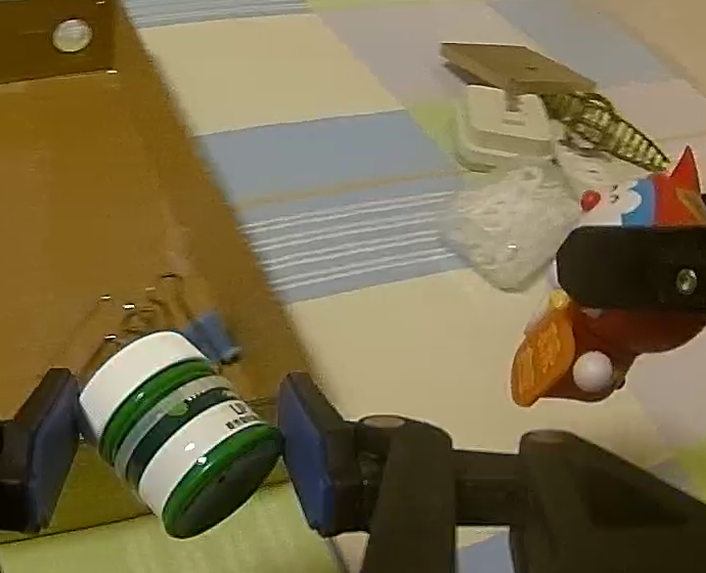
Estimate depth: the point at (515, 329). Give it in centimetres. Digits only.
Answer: 38.7
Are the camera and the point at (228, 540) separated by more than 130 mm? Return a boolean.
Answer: true
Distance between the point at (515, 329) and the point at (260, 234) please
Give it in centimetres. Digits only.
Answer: 14.4
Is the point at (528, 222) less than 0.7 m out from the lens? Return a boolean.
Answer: true
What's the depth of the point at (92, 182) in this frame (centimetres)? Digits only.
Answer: 41.0
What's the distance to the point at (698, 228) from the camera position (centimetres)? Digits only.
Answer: 15.0
